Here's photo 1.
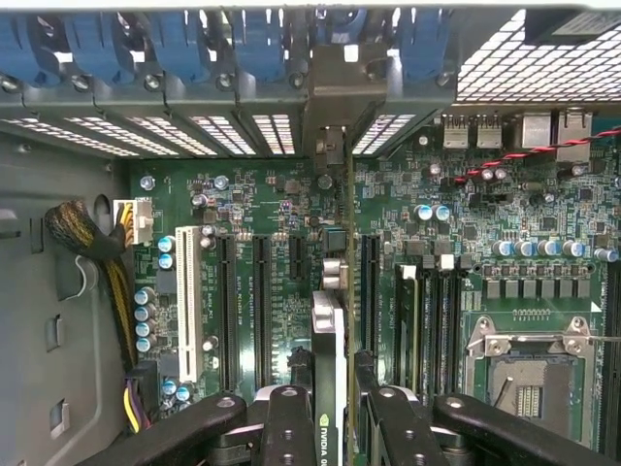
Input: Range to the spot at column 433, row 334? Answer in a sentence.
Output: The scene depth at the spot at column 433, row 334 is 22.1cm.
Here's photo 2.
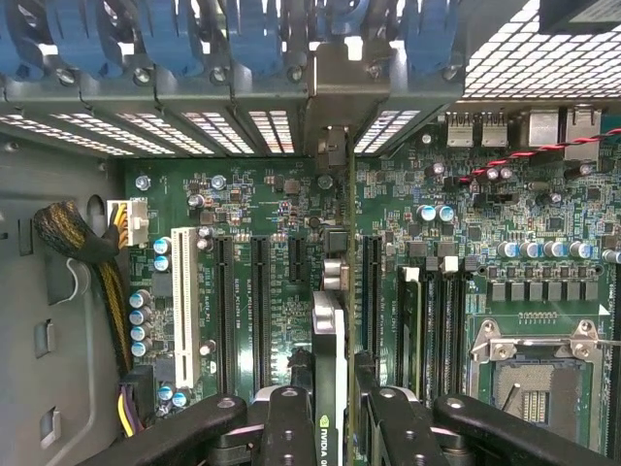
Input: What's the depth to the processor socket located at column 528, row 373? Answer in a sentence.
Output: From the lens, the processor socket located at column 528, row 373 is about 21.7cm away.
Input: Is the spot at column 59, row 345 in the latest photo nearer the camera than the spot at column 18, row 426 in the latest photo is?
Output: Nope
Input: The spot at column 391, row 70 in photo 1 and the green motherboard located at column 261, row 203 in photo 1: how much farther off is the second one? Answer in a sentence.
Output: The green motherboard located at column 261, row 203 in photo 1 sits deeper in the scene than the spot at column 391, row 70 in photo 1, by 11.1cm.
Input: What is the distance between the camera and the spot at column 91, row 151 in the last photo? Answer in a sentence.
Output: The picture puts the spot at column 91, row 151 in the last photo at a depth of 17.9cm.
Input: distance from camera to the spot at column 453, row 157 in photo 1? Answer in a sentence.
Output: The spot at column 453, row 157 in photo 1 lies at roughly 21.6cm from the camera.
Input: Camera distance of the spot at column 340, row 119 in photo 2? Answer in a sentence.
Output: Measured from the camera, the spot at column 340, row 119 in photo 2 is 13.0cm away.
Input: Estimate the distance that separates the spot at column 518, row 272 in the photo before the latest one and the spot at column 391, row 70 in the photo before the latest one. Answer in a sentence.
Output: A string stretched from the spot at column 518, row 272 in the photo before the latest one to the spot at column 391, row 70 in the photo before the latest one would measure 16.5cm.
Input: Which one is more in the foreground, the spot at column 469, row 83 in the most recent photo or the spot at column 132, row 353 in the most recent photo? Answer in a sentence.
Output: Of the spot at column 469, row 83 in the most recent photo and the spot at column 132, row 353 in the most recent photo, the lower depth value goes to the spot at column 469, row 83 in the most recent photo.
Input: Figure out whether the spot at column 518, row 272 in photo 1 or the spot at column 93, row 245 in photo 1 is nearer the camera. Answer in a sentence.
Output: Between the spot at column 93, row 245 in photo 1 and the spot at column 518, row 272 in photo 1, the lens is nearest to the spot at column 93, row 245 in photo 1.
